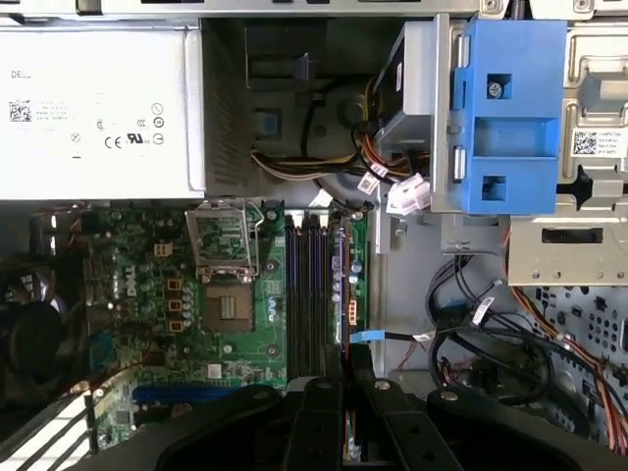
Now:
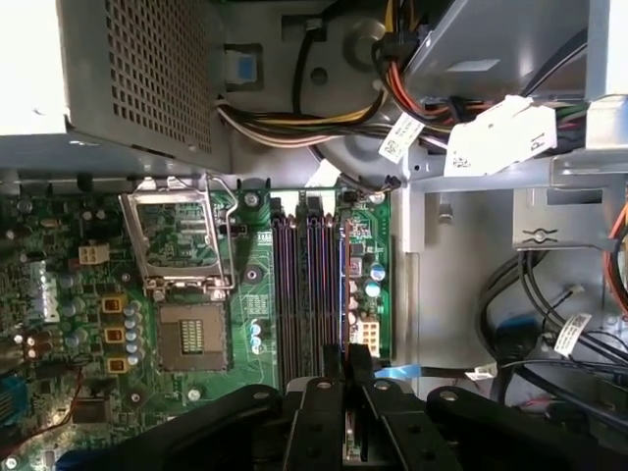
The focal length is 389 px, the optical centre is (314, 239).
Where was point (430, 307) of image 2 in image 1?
[394, 292]
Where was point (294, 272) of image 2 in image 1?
[299, 265]
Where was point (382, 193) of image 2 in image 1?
[361, 213]
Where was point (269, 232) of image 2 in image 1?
[283, 237]
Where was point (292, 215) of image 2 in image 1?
[299, 226]
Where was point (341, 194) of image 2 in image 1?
[333, 213]
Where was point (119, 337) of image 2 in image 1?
[178, 306]
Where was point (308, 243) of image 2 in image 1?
[309, 246]
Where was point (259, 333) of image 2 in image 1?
[274, 306]
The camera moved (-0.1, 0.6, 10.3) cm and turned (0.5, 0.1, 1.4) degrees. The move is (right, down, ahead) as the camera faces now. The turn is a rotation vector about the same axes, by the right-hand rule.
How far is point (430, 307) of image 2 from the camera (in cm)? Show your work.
Same point in image 1: (394, 292)
Lens distortion: small
With the camera's turn undone = (394, 292) rotated by (-0.5, -0.1, -1.4) degrees = (395, 293)
Disparity in x = 395 - 430 = -35 px
Pixels from centre = 395 - 314 = 81 px
Depth = (focal length × move right - pixels from centre × move ahead) / disparity = (389 × (-0.1) - 81 × 10.3) / (-35) = (-38.9 - 834.3) / (-35) = -873.2 / (-35) = 24.9 cm
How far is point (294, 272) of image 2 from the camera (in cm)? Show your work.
Same point in image 1: (299, 265)
Lens distortion: small
With the camera's turn undone = (299, 265) rotated by (-0.5, -0.1, -1.4) degrees = (299, 269)
Disparity in x = 299 - 294 = 5 px, too small to triangulate
Depth by eye ≈ 22.2 cm
